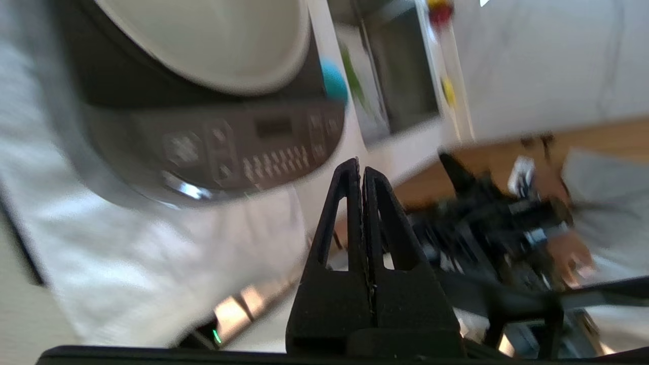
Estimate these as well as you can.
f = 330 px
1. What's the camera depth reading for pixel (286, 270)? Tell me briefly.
Approximately 528 millimetres.
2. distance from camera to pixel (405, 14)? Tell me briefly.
Maybe 1040 millimetres.
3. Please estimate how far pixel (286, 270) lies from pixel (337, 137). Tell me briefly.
259 millimetres
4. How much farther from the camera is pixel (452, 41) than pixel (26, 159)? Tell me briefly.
It's 757 millimetres farther away.
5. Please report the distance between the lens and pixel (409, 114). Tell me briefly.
Its depth is about 1130 millimetres.
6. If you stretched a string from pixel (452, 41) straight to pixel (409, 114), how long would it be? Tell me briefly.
My estimate is 264 millimetres.
